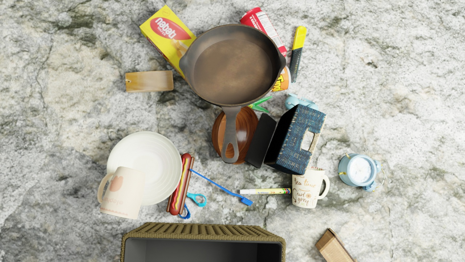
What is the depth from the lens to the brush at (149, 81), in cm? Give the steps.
Opposite edges: (125, 82), (173, 80)
True span across the line of sight ≈ 12.1 cm
Apparent span = √((173 − 125)² + (82 − 80)²) = 48 px
Focal length ≈ 330 px
Distance = focal length × true span ÷ apparent span = 330 × 12.1 ÷ 48 = 83.2 cm
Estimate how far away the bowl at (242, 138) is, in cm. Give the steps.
Opposite edges: (241, 108), (241, 163)
True span across the line of sight ≈ 13.8 cm
Apparent span = 163 − 108 = 55 px
Distance = focal length × true span ÷ apparent span = 330 × 13.8 ÷ 55 = 82.8 cm
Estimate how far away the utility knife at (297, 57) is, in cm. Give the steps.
Opposite edges: (301, 26), (291, 82)
True span across the line of sight ≈ 15.4 cm
Apparent span = √((301 − 291)² + (82 − 26)²) = 57 px
Distance = focal length × true span ÷ apparent span = 330 × 15.4 ÷ 57 = 89.2 cm
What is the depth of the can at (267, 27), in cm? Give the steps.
Opposite edges: (241, 16), (286, 51)
True span across the line of sight ≈ 14.6 cm
Apparent span = √((286 − 241)² + (51 − 16)²) = 57 px
Distance = focal length × true span ÷ apparent span = 330 × 14.6 ÷ 57 = 84.5 cm
